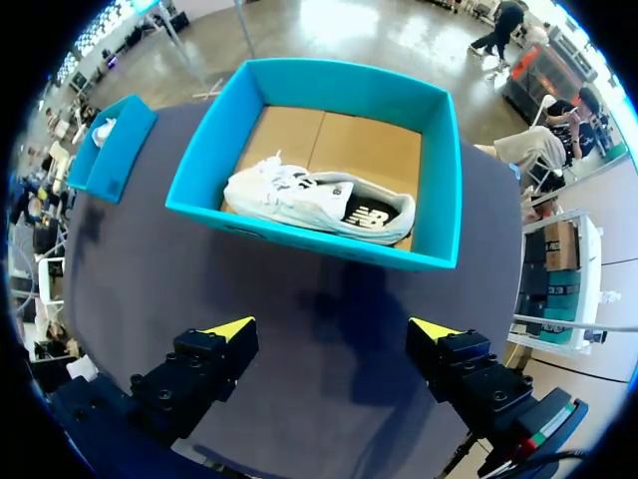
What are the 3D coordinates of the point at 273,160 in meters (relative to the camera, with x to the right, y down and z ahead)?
(-0.085, -0.123, 0.276)

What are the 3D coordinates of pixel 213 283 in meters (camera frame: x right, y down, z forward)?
(-0.218, 0.070, 0.335)

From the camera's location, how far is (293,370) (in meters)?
0.318

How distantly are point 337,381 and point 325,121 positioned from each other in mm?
499

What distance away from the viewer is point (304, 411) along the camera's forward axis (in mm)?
305

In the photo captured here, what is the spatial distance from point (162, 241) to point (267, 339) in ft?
1.002

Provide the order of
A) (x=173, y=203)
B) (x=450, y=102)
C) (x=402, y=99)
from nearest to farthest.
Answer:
(x=173, y=203)
(x=450, y=102)
(x=402, y=99)

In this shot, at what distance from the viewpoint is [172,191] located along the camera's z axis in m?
0.214

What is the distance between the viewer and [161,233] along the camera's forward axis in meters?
0.346

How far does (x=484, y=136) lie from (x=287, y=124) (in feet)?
6.161

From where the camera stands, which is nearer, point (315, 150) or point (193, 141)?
point (193, 141)

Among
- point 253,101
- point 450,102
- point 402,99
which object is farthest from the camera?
point 253,101

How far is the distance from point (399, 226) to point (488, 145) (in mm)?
1876

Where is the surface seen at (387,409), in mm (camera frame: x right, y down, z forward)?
(106, 320, 307)

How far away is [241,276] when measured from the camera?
33.9 cm

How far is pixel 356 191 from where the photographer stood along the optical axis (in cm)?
28.9

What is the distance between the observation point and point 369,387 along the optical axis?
1.035 ft

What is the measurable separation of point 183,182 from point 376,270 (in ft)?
1.087

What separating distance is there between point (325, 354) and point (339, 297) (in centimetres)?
10.4

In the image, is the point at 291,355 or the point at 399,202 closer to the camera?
the point at 399,202

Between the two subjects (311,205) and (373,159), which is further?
(373,159)

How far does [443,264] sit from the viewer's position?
20.9cm

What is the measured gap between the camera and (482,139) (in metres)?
1.312
